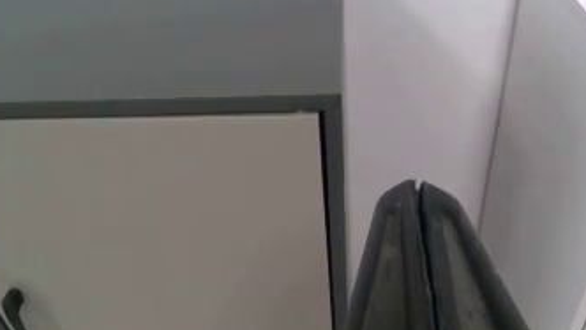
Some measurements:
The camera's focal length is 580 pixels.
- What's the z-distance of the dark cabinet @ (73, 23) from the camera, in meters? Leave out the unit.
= 0.470
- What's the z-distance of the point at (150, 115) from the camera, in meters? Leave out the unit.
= 0.351
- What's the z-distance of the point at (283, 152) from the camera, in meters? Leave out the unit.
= 0.353
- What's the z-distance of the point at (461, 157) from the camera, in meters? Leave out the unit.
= 0.675
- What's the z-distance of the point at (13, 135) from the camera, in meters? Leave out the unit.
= 0.361
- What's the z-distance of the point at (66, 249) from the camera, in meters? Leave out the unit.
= 0.411
